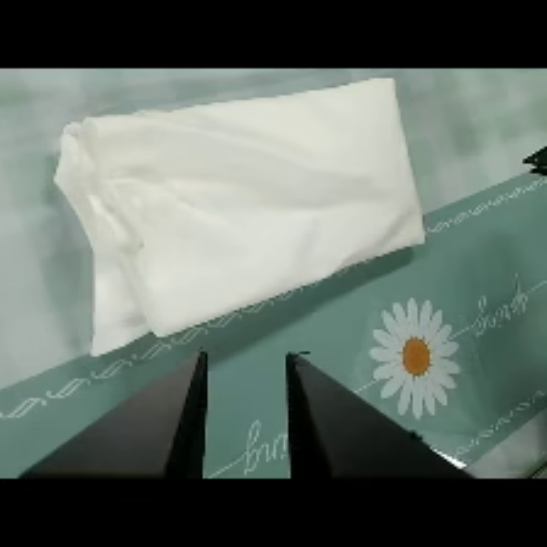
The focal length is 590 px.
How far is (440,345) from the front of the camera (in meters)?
0.612

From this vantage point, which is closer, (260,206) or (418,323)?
(260,206)

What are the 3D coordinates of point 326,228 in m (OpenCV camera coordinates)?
(0.060, -0.046, 0.498)

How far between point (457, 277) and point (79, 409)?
41.6 centimetres

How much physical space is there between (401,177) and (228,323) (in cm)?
21.4

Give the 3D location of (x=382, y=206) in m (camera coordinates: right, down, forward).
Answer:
(0.116, -0.070, 0.535)

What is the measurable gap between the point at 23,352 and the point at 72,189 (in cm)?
12.4

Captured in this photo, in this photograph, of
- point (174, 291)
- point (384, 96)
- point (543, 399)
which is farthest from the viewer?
point (543, 399)

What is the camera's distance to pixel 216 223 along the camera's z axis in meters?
0.446

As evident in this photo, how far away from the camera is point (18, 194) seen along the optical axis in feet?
1.413

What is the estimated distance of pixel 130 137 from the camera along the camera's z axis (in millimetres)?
427

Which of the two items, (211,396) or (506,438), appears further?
(506,438)

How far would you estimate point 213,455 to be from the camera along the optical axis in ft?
1.567

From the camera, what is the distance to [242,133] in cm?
46.4

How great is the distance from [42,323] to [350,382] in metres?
0.282

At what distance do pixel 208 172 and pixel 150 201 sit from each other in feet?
0.174

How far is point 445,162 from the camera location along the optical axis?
25.46 inches

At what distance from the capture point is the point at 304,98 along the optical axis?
1.651 ft

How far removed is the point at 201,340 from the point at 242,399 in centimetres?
6.2

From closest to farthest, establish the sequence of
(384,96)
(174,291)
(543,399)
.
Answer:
1. (174,291)
2. (384,96)
3. (543,399)

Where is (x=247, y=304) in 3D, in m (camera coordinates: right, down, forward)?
(-0.005, 0.016, 0.453)

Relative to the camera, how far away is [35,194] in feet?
1.431

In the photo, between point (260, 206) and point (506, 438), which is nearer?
point (260, 206)
